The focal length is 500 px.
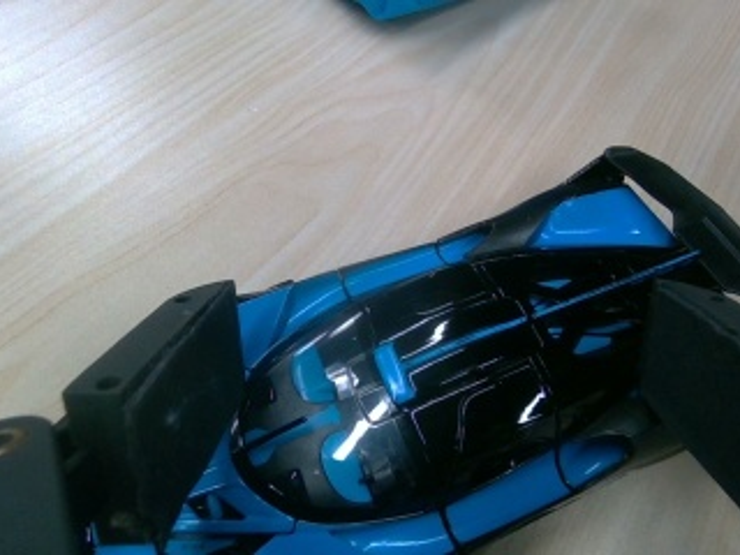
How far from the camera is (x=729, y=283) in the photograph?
3.84 inches

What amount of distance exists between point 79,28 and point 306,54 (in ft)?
0.30

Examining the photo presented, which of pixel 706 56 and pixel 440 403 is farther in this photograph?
pixel 706 56

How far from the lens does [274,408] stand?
8.6 centimetres

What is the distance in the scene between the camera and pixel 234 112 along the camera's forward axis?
176 mm

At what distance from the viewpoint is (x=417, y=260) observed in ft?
0.34

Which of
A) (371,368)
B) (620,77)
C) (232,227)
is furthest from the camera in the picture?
(620,77)

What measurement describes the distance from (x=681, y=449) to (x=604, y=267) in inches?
1.50

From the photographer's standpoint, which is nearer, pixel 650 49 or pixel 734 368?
pixel 734 368

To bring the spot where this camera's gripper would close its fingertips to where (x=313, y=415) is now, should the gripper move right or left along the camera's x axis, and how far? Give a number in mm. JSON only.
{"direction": "left", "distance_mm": 25}

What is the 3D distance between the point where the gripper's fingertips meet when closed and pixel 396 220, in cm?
4.7

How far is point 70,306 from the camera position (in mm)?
135

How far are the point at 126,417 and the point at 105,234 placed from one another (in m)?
0.10

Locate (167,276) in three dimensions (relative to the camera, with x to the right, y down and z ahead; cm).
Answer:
(-5.6, 0.0, 14.0)

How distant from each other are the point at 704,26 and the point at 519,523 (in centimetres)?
23.7

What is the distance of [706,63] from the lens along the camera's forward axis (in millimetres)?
198

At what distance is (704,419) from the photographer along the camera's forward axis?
70 millimetres

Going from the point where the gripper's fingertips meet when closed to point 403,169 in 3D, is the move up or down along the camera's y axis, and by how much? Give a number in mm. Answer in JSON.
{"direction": "up", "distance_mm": 42}

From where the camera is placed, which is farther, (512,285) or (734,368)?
(512,285)

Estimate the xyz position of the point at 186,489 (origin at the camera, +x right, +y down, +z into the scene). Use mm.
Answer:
(-26, 30, 71)

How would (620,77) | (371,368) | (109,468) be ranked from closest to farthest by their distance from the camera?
(109,468), (371,368), (620,77)

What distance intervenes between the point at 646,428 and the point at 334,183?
11.0cm

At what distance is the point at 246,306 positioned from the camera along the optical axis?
0.317 feet

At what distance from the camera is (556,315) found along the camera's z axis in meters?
0.10

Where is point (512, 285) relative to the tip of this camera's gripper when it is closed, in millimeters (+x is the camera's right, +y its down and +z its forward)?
(11, -5, -20)

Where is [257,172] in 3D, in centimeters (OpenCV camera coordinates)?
(-3.6, -3.4, 16.1)

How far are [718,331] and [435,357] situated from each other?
0.04 m
